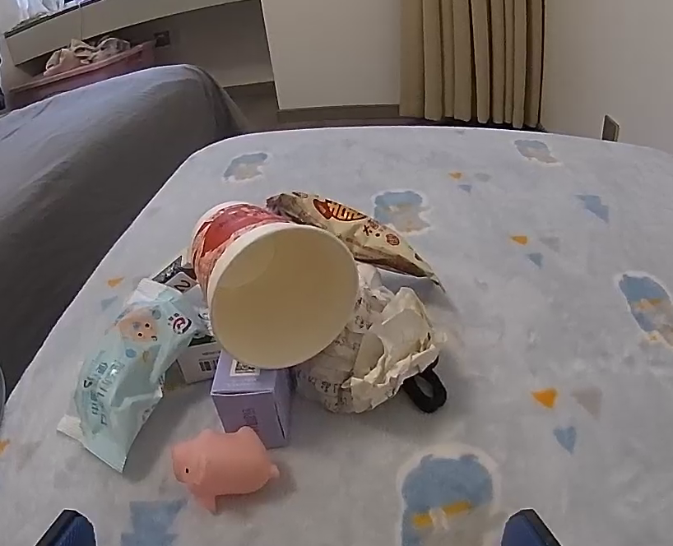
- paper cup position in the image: (272, 289)
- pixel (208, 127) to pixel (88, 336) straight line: 91.4 cm
